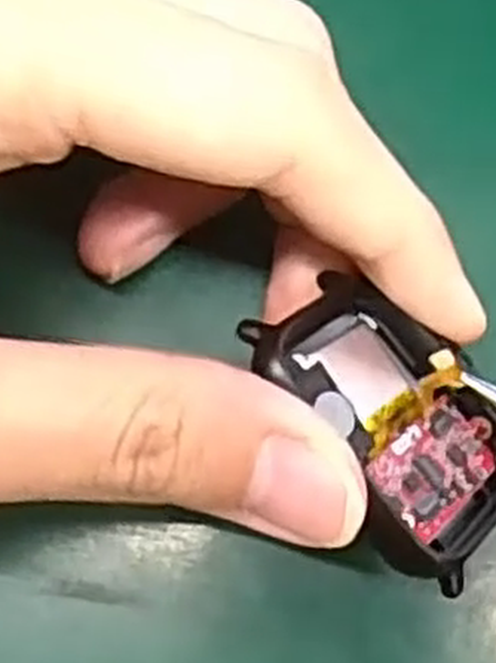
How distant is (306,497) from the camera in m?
0.14

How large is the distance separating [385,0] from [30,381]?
105mm

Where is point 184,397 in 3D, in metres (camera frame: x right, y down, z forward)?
(-0.008, 0.009, 0.141)

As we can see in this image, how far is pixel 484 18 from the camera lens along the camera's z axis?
0.661 ft

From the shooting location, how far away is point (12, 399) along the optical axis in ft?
0.44

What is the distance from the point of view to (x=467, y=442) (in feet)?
0.56

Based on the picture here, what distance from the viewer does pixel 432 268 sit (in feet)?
0.54

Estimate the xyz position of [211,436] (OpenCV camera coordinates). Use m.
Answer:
(-0.005, 0.014, 0.141)

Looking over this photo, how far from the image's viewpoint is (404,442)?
162 millimetres

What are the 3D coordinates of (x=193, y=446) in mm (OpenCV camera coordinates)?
(-7, 15, 141)

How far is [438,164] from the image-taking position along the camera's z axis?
0.638 ft

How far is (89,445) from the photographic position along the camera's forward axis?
0.453ft

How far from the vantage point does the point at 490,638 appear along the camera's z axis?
0.18 metres
